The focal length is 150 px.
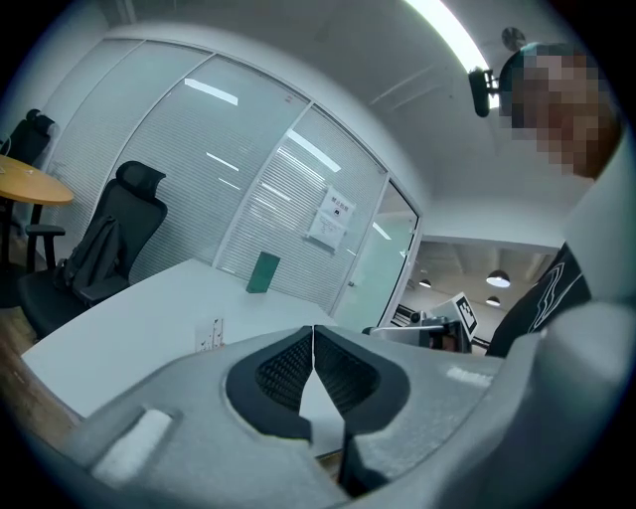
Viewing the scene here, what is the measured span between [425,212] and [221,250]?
268.1 centimetres

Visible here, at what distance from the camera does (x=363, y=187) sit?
4.661ft

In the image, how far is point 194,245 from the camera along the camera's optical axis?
0.859m

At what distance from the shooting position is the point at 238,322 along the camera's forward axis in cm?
48.7

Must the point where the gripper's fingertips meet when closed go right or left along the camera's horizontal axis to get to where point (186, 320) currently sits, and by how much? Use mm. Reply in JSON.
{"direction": "left", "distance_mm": 396}

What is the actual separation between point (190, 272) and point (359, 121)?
80.63 inches

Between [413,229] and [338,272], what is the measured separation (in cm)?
148.1

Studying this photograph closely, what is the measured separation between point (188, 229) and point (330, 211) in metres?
1.101

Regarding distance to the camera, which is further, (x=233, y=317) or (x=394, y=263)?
(x=394, y=263)

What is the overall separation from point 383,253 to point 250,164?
64.13 inches

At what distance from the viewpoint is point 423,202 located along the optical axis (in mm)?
1968

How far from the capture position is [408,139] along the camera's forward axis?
66.48 inches

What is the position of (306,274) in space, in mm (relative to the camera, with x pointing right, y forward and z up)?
(-80, 1245, -198)

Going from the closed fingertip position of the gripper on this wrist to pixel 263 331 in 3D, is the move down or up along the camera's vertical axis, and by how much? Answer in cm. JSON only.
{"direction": "down", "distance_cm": 25.2}

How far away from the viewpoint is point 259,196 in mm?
1016

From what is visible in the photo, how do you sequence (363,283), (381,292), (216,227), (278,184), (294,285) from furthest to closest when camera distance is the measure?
(381,292), (363,283), (294,285), (278,184), (216,227)

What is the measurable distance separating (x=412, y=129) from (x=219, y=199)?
103.42 inches

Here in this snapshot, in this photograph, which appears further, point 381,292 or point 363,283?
point 381,292

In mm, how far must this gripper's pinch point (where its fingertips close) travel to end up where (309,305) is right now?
1067

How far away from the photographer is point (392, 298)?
1.850 meters

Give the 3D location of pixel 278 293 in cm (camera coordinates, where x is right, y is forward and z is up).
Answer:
(-27.4, 106.2, -31.2)

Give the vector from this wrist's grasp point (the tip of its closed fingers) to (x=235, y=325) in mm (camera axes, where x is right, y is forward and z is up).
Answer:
(-295, 352, -210)

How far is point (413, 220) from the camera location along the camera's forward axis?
1.976m

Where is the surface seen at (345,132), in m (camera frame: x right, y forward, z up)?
(0.295, 1.268, 1.200)

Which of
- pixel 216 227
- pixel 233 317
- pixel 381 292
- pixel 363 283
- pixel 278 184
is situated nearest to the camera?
pixel 233 317

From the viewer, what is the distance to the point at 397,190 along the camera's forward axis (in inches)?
67.71

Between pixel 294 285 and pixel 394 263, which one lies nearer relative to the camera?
pixel 294 285
